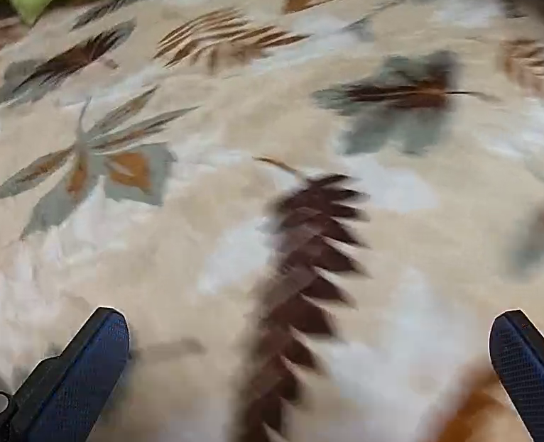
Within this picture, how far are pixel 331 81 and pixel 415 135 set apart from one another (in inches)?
3.72

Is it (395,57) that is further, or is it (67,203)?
(395,57)

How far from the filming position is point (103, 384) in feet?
0.33

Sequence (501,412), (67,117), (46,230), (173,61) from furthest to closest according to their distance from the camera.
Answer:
(173,61), (67,117), (46,230), (501,412)

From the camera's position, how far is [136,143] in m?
0.33

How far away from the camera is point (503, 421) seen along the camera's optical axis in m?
0.18

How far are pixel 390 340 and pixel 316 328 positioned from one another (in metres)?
0.04

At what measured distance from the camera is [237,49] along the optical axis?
0.40m

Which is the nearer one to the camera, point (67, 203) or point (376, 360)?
point (376, 360)

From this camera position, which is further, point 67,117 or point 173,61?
point 173,61

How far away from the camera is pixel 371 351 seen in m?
0.21

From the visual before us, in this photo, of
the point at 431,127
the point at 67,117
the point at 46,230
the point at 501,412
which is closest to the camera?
the point at 501,412

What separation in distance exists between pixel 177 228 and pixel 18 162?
0.566ft

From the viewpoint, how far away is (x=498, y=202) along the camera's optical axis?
10.16 inches

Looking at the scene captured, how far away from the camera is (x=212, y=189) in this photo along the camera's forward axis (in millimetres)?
288

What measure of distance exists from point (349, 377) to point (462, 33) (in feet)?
1.26

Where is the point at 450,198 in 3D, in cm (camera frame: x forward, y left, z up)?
(26.4, -11.5, 1.3)

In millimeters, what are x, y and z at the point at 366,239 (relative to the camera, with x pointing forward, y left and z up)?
(250, -55, -11)

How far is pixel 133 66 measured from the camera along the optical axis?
1.302 feet

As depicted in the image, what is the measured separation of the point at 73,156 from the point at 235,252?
0.17m

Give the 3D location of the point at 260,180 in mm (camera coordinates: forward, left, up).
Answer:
(289, 8, 27)

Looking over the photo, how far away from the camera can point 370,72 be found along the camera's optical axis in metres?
0.36

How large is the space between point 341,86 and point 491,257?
195 mm
